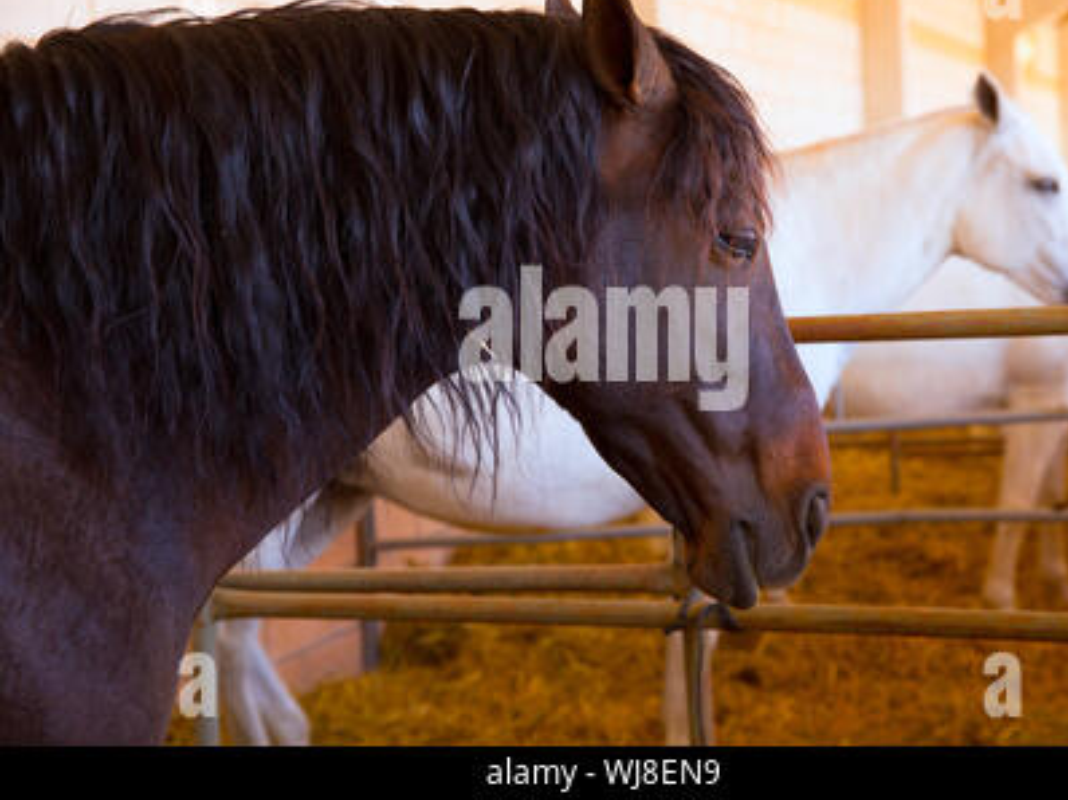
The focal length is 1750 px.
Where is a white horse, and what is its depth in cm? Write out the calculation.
Position in the image: (817, 261)
Opposite edges: (221, 648), (1050, 148)
Size in the image = sqrt((1050 - 221)^2 + (648 - 148)^2) = 968 px
Real size ≈ 205.0 cm
Distance from the camera = focal length * real size / size in the image = 1750 * 205.0 / 968 = 370.6 cm
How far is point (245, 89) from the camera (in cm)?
189.5
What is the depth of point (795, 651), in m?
4.170
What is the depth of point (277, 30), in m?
1.945
